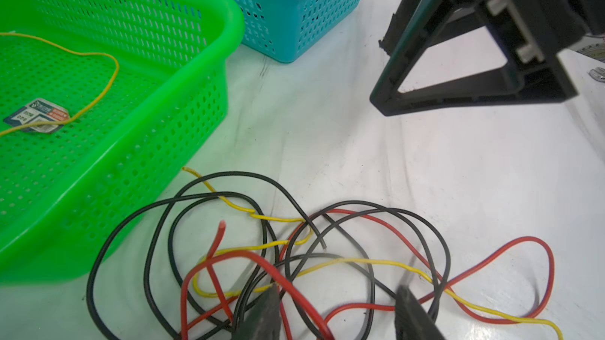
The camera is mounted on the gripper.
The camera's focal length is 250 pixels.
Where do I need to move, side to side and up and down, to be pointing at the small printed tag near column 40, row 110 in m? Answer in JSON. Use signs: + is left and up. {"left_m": 0.294, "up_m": 0.016}
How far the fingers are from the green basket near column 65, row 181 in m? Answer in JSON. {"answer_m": 0.137}
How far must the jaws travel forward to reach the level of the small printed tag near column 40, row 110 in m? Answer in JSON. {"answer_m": 0.180}
